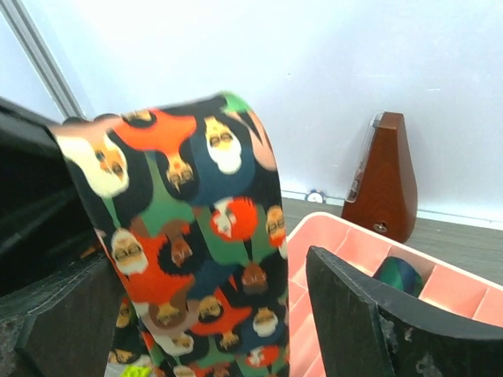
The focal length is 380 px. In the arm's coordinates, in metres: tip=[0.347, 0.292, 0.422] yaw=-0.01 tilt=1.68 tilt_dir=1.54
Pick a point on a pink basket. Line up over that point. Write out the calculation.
Pink basket: at (458, 291)
Going straight down, the gripper lands at: (213, 254)
Error right in the picture ~ 0.226 m
Error up in the picture ~ 0.175 m (as if seen from straight overhead; perspective puts the point's pixel below the landing spot)
Picture right, in the arm's axes = (cos(yaw), sin(yaw)) = (cos(-0.01), sin(-0.01)) = (1.000, -0.010)
Picture up, in the arm's axes = (-sin(yaw), cos(yaw)) = (0.010, 1.000)
Move = error right * picture right + error up * picture up = 0.226 * (1.000, -0.010) + 0.175 * (0.010, 1.000) = (0.228, 0.173) m
Goal = tip + move = (0.347, 0.292) + (0.228, 0.173) = (0.575, 0.465) m
Distance to move = sqrt(0.228**2 + 0.173**2) = 0.286 m
Lined up already (within 0.02 m)? 0.286 >= 0.02, so no
